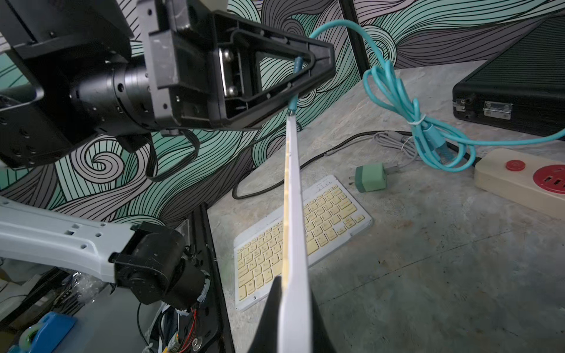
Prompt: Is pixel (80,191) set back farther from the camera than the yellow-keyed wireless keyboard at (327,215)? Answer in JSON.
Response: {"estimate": true}

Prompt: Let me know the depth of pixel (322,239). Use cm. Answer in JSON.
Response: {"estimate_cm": 32}

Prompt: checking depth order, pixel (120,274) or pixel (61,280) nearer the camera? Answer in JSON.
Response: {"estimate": "pixel (120,274)"}

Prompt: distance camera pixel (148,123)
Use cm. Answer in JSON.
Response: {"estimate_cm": 16}

